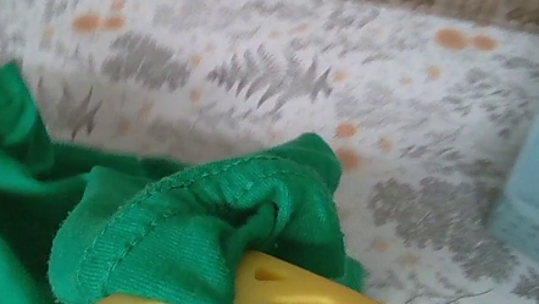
> Starting from the current fingertip position, how should the arm move in the gripper frame to reach the green cloth at (x=187, y=221)? (Unit: meters)
left: 0.007, then up: 0.018, then back: 0.005
